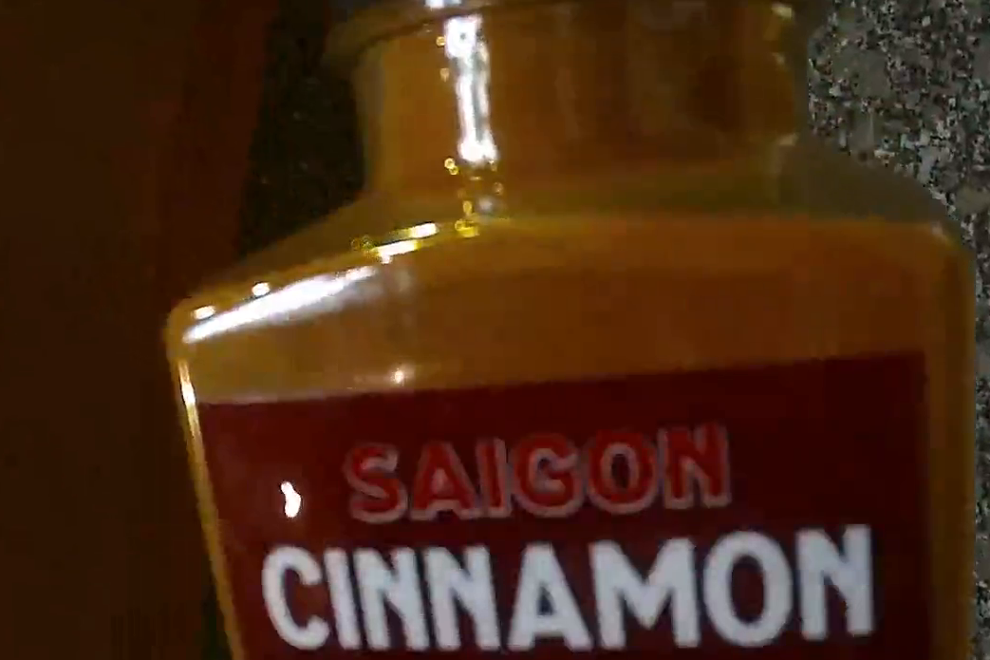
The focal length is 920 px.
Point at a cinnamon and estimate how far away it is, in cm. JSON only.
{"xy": [578, 397], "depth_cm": 7.9}
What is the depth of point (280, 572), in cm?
8.8
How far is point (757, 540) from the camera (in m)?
0.080
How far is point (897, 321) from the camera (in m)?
0.076
